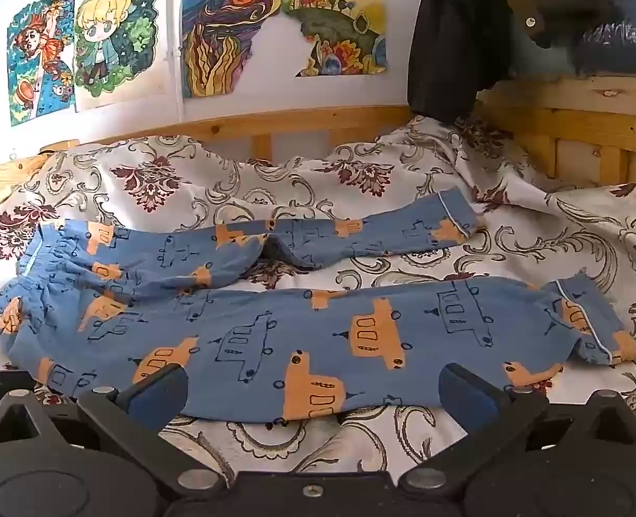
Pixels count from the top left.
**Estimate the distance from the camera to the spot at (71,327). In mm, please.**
Roughly 353 mm.

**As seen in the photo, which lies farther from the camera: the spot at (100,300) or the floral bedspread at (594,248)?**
I'd go with the spot at (100,300).

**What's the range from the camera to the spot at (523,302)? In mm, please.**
The depth is 321 mm.

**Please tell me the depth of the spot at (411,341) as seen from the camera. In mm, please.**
Around 307 mm.

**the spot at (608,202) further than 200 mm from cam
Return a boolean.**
true

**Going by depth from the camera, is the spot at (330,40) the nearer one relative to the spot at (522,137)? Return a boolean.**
false

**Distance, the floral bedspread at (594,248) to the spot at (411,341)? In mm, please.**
Best guess: 224 mm.

